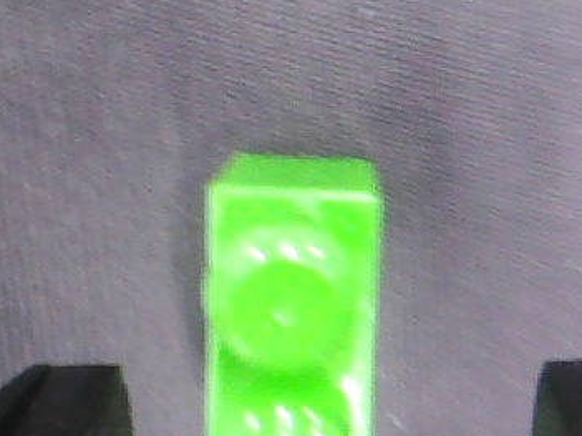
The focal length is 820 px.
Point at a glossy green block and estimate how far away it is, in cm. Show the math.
Pixel: (294, 221)
Edge pixels: (207, 351), (374, 358)
Span in the image = √((374 − 207)² + (358 − 351)²) = 167 px
Physical span ≈ 3.2 cm
Depth = focal length × physical span / span in the image = 820 × 3.2 / 167 = 15.7 cm
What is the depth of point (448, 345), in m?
0.199
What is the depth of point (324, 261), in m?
0.146
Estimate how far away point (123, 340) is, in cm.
20.3
